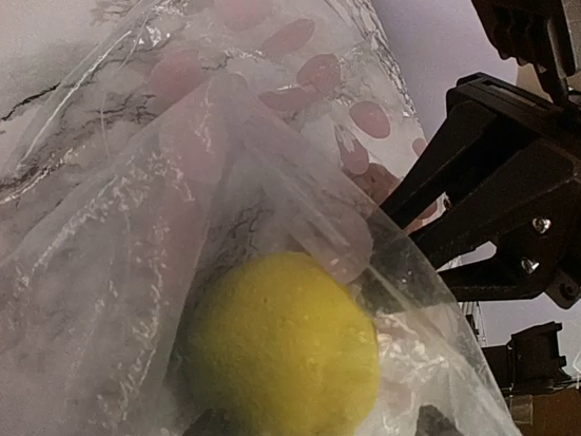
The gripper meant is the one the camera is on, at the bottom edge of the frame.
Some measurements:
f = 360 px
In the photo, does the yellow lemon at pixel [284, 352] appear to the left of the hand?
a. Yes
b. No
Answer:
a. Yes
How far must I push the gripper forward so the fingertips line up with the yellow lemon at pixel [284, 352]?
Answer:
1.2 cm
